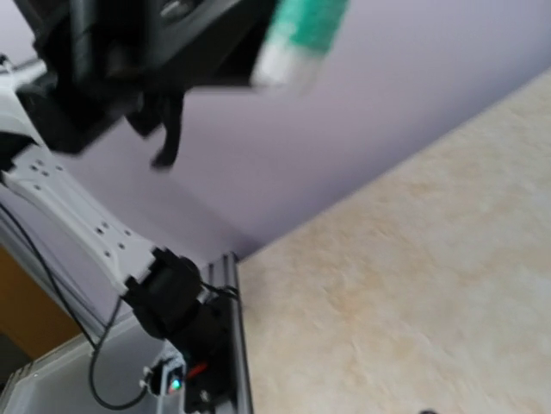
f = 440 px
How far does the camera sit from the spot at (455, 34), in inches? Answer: 25.8 in
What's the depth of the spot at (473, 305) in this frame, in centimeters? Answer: 39.4 cm
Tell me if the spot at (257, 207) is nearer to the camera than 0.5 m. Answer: No
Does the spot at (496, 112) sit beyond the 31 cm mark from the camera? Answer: Yes
